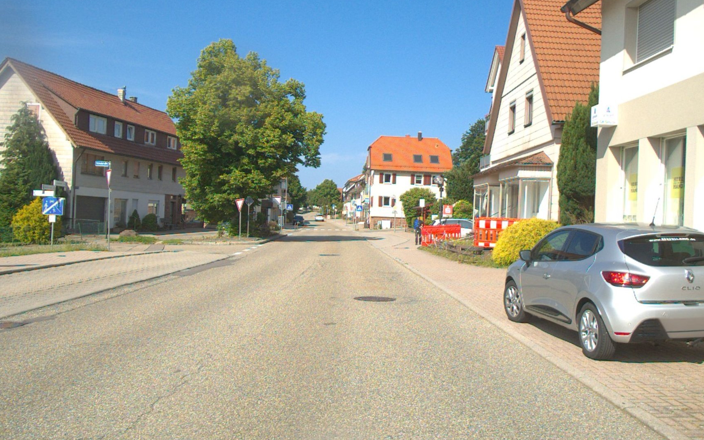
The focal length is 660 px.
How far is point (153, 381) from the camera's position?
6.09m

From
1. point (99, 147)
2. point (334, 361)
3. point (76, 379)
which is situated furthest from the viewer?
point (99, 147)

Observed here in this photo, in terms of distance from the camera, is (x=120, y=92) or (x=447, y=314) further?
(x=120, y=92)

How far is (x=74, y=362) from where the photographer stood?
701 centimetres

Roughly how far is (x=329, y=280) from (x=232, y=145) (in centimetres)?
2458

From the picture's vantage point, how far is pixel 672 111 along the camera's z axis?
42.6ft

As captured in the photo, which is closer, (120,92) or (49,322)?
(49,322)

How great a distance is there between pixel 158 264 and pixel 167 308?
389 inches

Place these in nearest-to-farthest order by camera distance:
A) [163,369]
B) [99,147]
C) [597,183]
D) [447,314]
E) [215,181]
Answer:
[163,369], [447,314], [597,183], [215,181], [99,147]

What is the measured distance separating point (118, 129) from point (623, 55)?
139ft

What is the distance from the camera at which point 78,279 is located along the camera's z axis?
1515 centimetres

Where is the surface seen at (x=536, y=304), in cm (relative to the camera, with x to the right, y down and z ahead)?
(259, 113, 927)

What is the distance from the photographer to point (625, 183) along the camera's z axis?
626 inches

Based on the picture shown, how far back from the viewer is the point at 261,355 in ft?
24.5

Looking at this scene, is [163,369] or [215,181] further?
[215,181]

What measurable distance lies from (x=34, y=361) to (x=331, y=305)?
5537 millimetres

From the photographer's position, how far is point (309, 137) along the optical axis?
138 ft

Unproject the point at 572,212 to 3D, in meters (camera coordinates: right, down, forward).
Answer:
(6.82, -0.23, 20.47)

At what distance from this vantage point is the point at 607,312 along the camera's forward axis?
7030mm

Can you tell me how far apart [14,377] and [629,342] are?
615 cm

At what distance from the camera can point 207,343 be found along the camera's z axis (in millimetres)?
8045

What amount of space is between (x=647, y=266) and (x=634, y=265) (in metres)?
0.17

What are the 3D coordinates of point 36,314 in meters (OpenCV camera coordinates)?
(-4.94, 1.41, 10.38)
